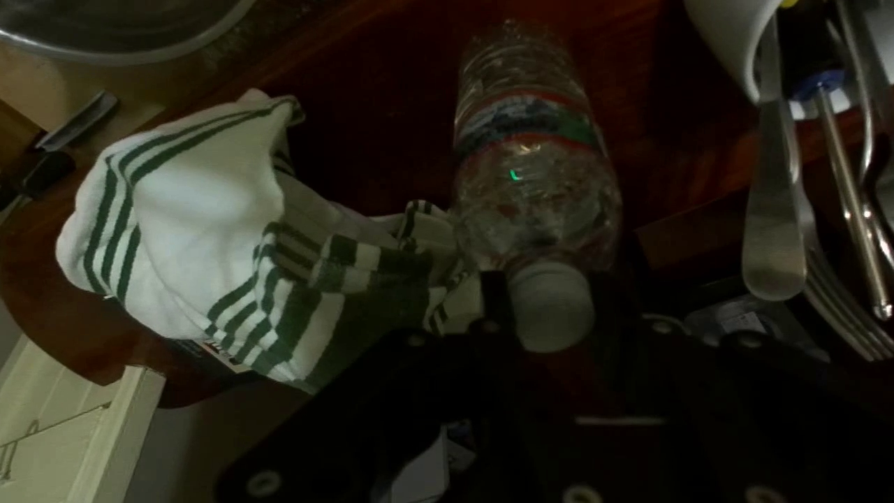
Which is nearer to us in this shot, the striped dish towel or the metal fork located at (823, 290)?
metal fork
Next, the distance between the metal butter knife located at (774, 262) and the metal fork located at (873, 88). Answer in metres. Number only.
0.098
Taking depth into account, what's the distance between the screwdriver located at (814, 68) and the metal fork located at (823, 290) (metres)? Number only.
0.099
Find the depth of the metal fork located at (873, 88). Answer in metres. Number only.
0.232
